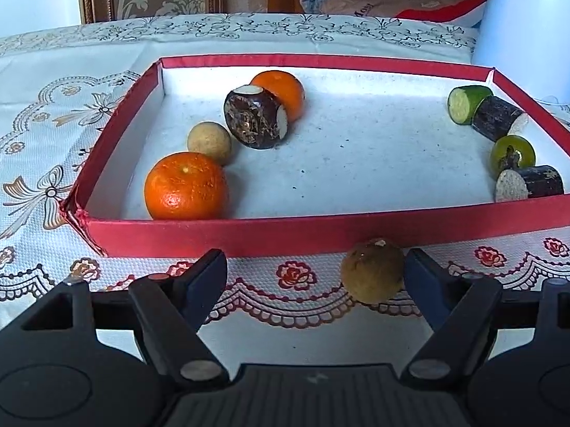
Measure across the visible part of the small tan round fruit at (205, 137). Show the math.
True size ~ 2.7 cm
Edges: (190, 131), (231, 149)
Size in pixels = sqrt((231 - 190)**2 + (149 - 131)**2) = 45 px
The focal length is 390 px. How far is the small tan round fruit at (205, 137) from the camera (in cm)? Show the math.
Distance from the camera = focal length * true size / size in pixels = 390 * 2.7 / 45 = 23.4 cm
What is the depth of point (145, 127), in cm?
26.1
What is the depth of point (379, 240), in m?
0.172
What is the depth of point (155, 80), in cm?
29.0
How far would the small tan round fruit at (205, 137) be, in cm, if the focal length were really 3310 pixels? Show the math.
Distance from the camera = focal length * true size / size in pixels = 3310 * 2.7 / 45 = 198.6 cm
